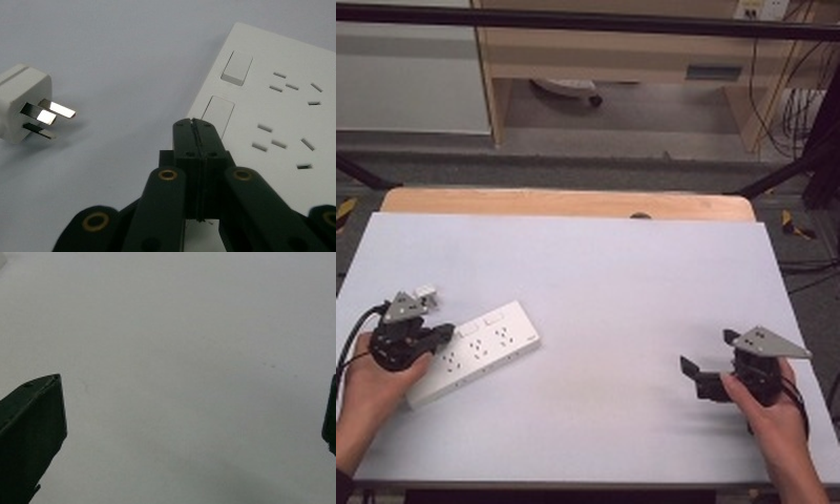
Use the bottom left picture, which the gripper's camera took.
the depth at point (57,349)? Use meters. Maybe 0.203 m.
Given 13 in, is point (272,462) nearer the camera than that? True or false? True
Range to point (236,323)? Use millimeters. 211 mm, roughly.
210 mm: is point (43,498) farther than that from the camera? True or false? False
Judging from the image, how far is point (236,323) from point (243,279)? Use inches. Close to 2.6 in.
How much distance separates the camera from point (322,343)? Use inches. Roughly 7.5 in.
